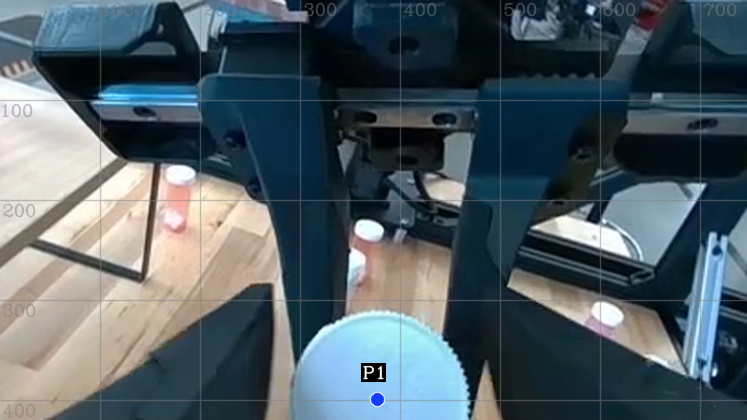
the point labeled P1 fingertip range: 2 cm
